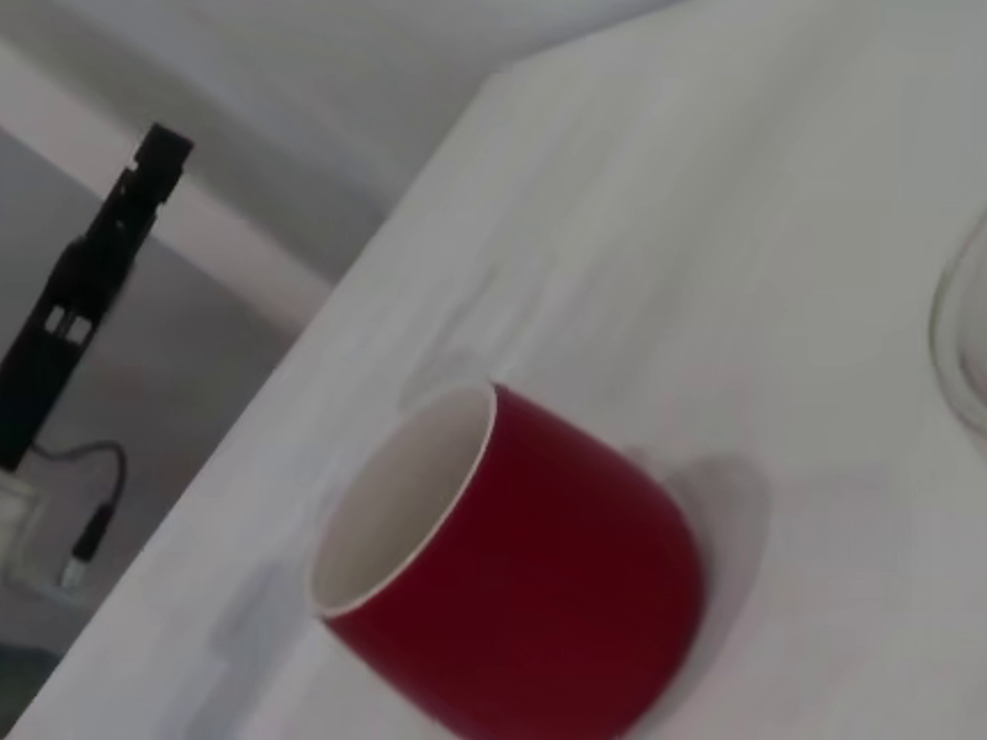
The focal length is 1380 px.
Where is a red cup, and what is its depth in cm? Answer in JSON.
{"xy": [509, 571], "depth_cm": 35.9}
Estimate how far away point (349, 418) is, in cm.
71.4
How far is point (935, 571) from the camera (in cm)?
33.8
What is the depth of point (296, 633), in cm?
58.8
